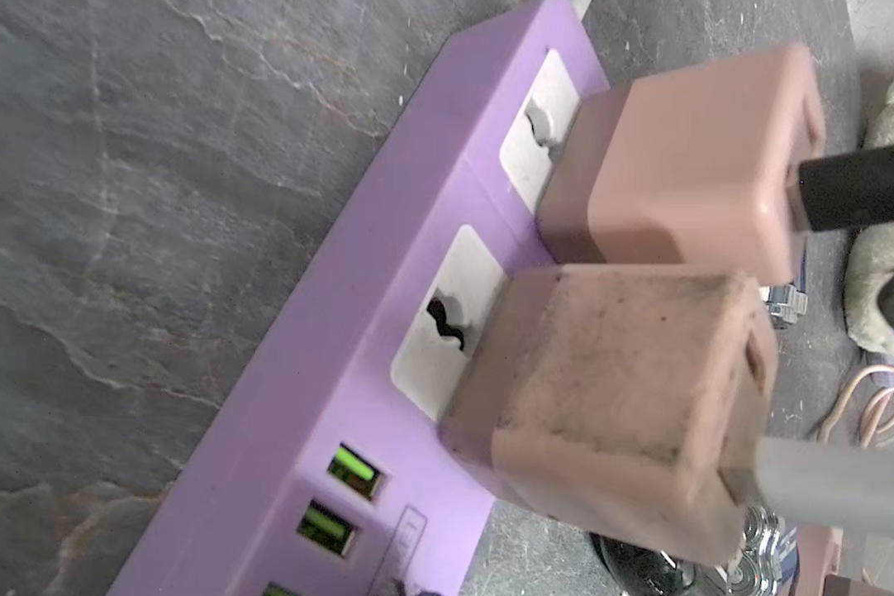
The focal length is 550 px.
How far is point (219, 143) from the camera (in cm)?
10.4
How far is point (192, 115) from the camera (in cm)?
10.0
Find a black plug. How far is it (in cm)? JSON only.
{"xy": [855, 191], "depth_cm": 9.0}
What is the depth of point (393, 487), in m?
0.096
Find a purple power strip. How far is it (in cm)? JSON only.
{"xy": [306, 398], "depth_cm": 9.2}
